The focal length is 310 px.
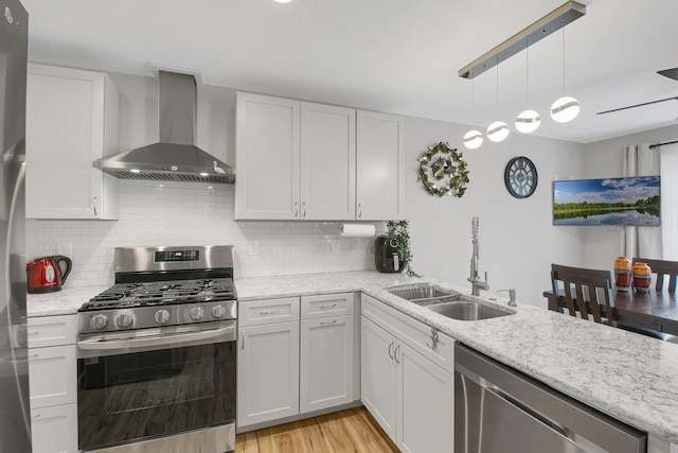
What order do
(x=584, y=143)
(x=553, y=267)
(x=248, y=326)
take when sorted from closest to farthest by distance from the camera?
(x=248, y=326), (x=553, y=267), (x=584, y=143)

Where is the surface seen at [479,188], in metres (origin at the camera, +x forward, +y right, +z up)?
(3.63, 1.64, 0.45)

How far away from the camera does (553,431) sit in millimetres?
987

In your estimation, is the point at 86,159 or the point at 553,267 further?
the point at 553,267

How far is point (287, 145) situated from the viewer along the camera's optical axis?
2.48 metres

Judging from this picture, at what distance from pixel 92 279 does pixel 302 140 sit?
1880mm

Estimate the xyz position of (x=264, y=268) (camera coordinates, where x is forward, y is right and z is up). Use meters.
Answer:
(2.73, -0.66, -0.37)

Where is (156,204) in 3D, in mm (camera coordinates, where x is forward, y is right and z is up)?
(2438, -1437, 175)

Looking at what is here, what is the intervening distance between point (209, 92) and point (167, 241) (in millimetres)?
1257

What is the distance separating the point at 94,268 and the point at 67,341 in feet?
2.37

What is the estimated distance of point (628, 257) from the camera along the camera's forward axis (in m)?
3.76

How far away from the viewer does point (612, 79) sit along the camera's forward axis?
7.97 ft

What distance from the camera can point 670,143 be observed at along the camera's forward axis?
3465mm

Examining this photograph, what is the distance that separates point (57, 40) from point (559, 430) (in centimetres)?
318

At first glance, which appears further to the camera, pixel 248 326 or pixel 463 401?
pixel 248 326

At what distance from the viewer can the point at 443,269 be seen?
3438mm

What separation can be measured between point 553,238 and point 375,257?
2699 millimetres

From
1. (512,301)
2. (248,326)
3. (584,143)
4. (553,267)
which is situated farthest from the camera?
(584,143)

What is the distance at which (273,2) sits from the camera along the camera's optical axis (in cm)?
159

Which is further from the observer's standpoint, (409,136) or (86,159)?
(409,136)

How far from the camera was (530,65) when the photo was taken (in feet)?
7.23

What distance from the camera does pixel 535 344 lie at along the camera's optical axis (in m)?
1.21

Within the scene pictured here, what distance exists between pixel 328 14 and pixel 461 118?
216 centimetres
